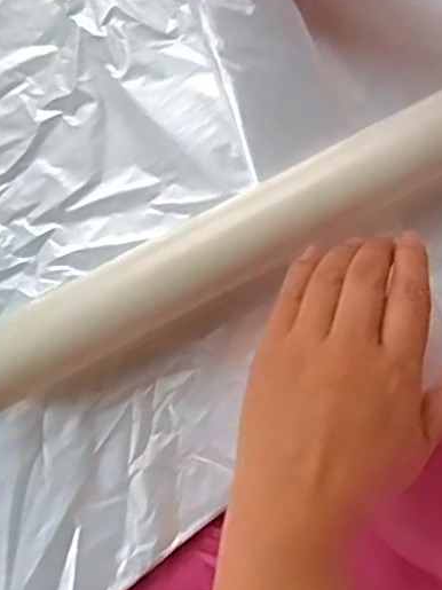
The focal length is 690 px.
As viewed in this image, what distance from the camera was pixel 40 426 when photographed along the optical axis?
0.351 m

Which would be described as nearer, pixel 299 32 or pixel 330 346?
pixel 330 346

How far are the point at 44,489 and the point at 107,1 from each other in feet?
0.841

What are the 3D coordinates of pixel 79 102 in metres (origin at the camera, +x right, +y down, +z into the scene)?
(-0.077, -0.105, 0.364)

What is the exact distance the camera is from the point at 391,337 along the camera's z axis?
27.2cm

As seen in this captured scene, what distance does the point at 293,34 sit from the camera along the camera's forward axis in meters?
0.352

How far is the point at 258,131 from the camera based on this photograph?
0.353m

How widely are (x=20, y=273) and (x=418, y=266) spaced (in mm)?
199

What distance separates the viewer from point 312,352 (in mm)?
277

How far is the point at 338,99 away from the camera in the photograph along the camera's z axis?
1.179 ft

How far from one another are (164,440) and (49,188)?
143 mm

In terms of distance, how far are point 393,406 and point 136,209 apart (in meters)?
0.168

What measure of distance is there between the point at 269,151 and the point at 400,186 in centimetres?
7.2

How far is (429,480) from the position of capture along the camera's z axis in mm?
344

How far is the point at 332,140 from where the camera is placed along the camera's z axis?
358 mm

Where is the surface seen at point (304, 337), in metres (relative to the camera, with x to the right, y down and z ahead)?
(0.034, 0.016, 0.280)

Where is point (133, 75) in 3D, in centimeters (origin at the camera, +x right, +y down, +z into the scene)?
(-4.8, -12.1, 36.4)

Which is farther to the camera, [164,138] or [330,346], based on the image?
[164,138]

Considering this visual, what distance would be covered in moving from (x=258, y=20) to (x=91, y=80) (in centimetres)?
9.7

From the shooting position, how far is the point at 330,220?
320mm
